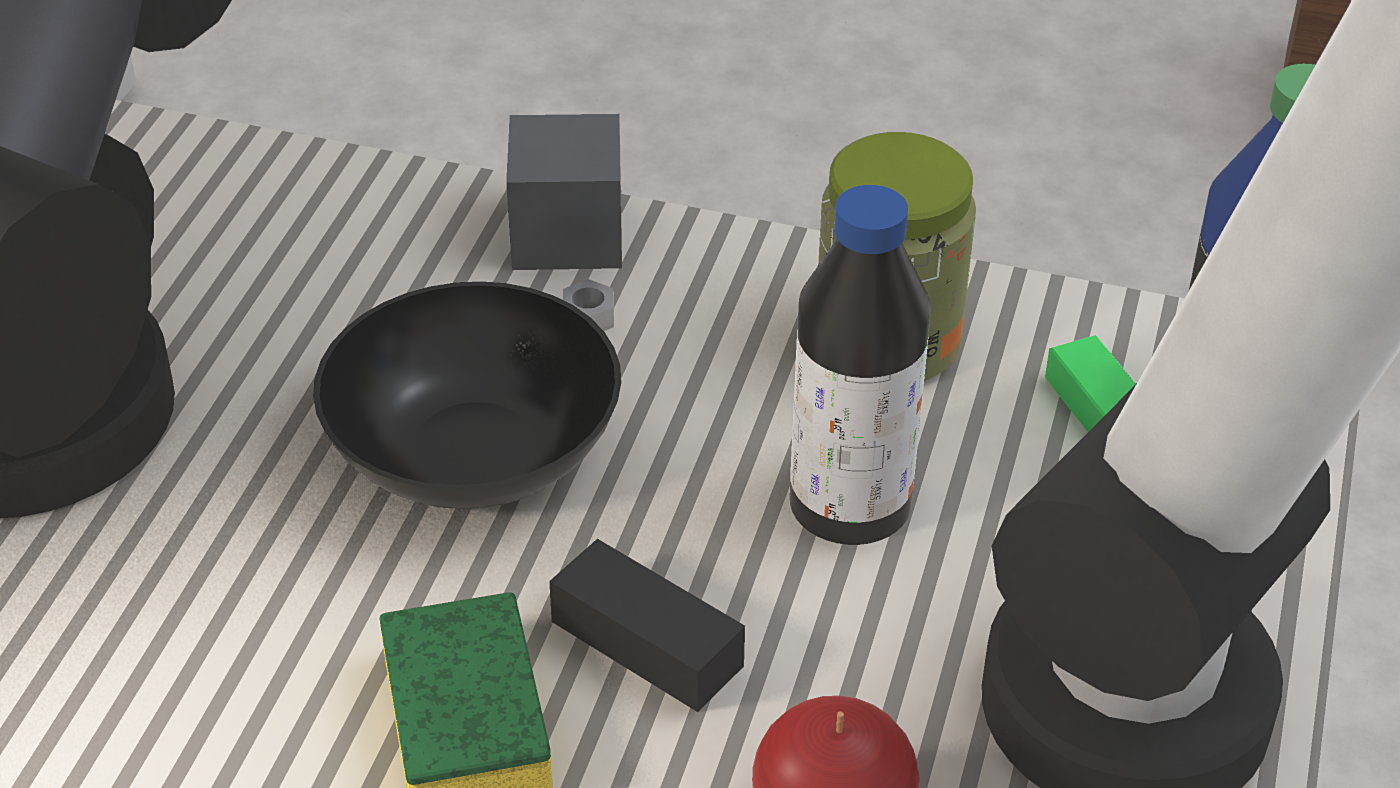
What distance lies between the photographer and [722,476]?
1069 mm

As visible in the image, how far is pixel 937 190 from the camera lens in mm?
1054

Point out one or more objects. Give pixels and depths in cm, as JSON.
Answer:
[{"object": "block", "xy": [647, 624], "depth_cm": 96.6}]

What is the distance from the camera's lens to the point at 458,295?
1102 mm

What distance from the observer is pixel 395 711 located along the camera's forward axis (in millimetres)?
929

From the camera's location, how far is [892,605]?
1.010 metres

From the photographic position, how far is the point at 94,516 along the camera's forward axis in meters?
1.047

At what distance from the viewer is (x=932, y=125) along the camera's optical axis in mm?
2589

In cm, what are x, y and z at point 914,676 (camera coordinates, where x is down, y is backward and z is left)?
(12.2, -98.0, -9.3)

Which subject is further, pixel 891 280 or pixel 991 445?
pixel 991 445

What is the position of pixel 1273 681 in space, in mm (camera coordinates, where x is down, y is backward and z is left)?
(119, -934, -237)

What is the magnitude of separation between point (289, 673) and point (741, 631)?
0.646 ft

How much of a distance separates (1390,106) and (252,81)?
6.948 feet

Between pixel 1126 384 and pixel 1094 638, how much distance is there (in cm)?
24.0

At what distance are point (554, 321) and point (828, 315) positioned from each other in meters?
0.188

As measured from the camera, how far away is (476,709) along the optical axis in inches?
36.56

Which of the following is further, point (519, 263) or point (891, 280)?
point (519, 263)

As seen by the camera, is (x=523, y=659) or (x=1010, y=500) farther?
(x=1010, y=500)
